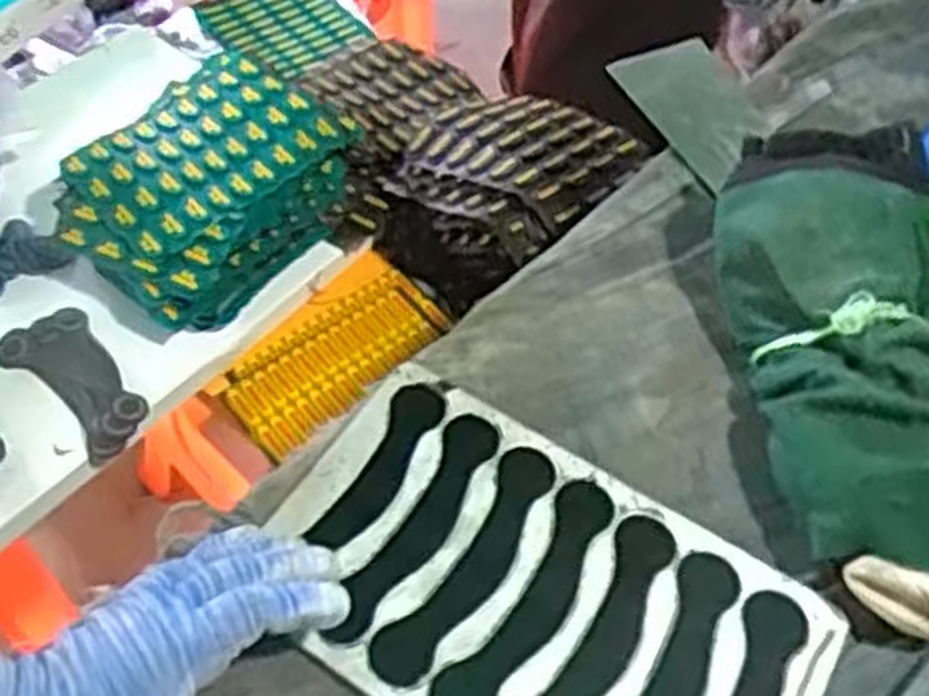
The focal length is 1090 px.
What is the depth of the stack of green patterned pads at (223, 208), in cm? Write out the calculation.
Edges: (103, 278), (318, 102)
Real size ≈ 23.4 cm
Size in pixels = sqrt((318 - 103)^2 + (278 - 102)^2) = 278 px
Depth = focal length * real size / size in pixels = 1090 * 23.4 / 278 = 91.7 cm
